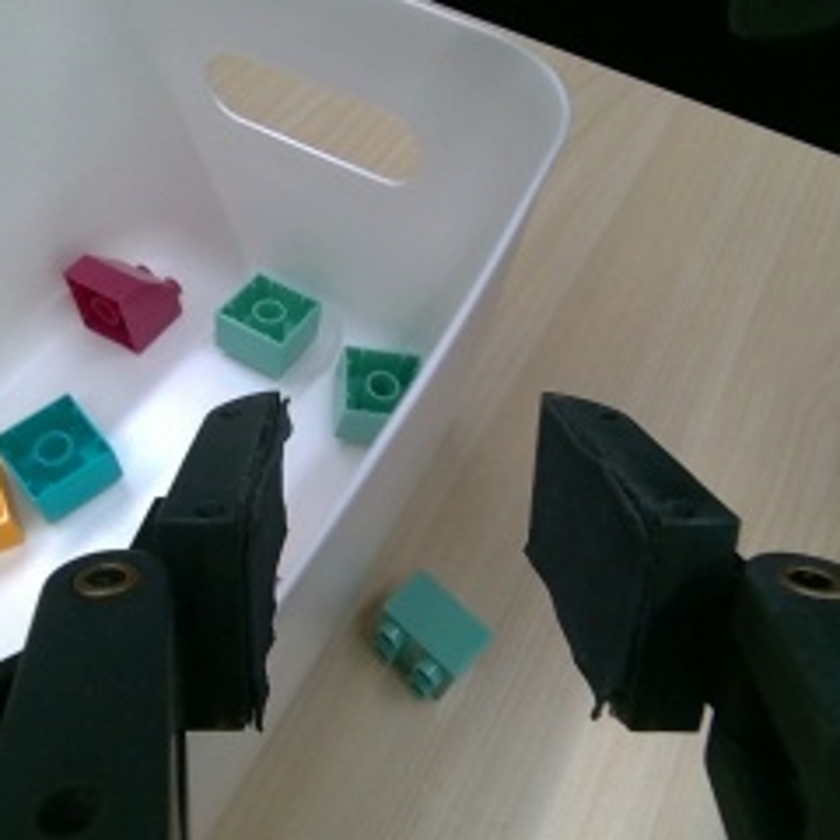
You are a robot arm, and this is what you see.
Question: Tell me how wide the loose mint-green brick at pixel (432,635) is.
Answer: Maybe 1.2 inches.

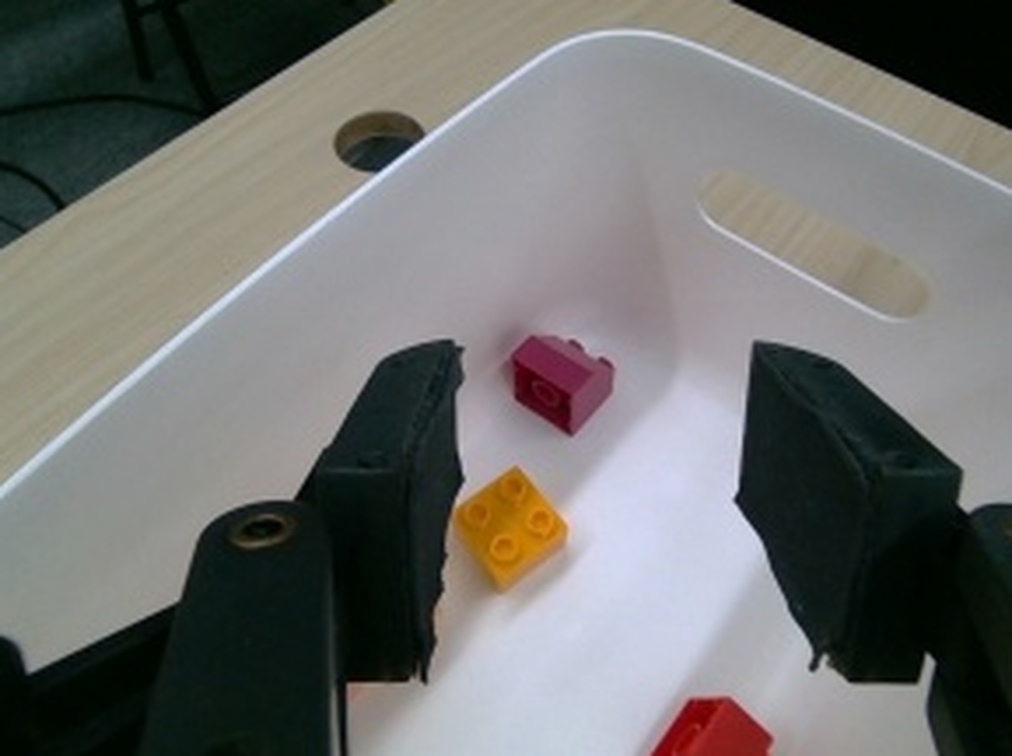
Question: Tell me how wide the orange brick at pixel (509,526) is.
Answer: Maybe 1.3 inches.

